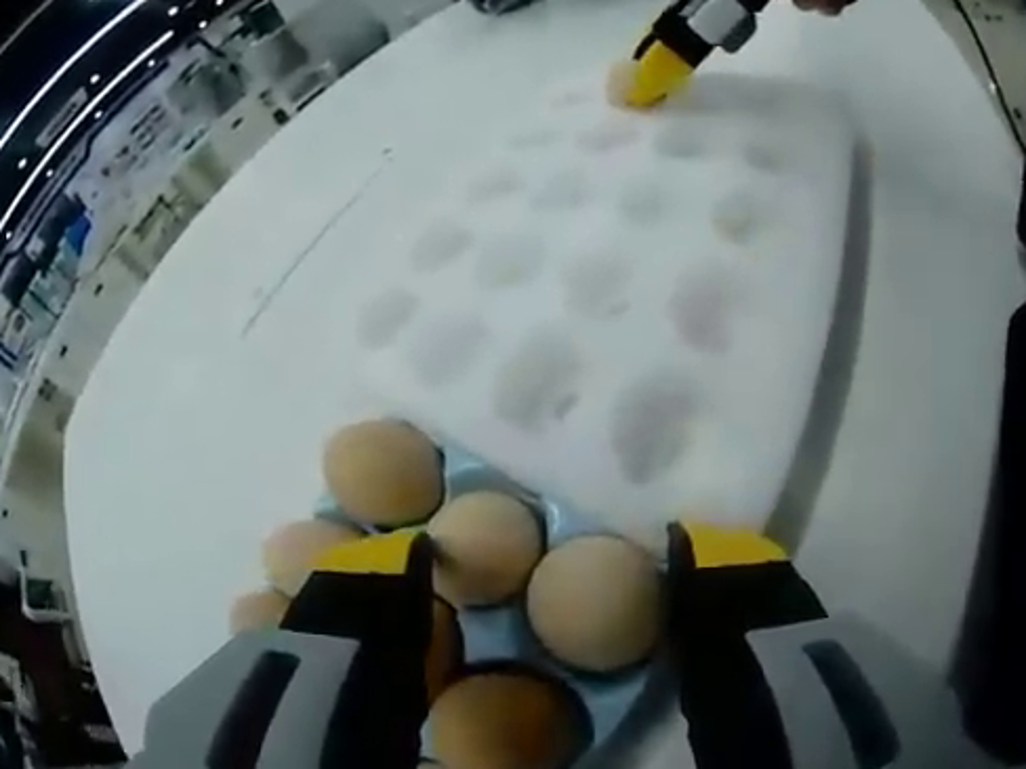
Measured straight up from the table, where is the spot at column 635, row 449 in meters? 0.032 m.
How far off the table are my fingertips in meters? 0.050 m.
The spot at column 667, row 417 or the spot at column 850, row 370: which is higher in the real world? The spot at column 667, row 417.
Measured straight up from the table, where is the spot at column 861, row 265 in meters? 0.000 m.
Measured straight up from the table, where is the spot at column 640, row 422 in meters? 0.032 m.
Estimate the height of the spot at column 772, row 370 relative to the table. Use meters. 0.030 m.
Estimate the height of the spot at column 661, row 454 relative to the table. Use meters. 0.032 m.
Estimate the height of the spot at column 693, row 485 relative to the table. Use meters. 0.032 m.
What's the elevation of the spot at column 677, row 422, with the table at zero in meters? 0.031 m.
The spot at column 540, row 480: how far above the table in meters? 0.034 m.
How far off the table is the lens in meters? 0.172 m.
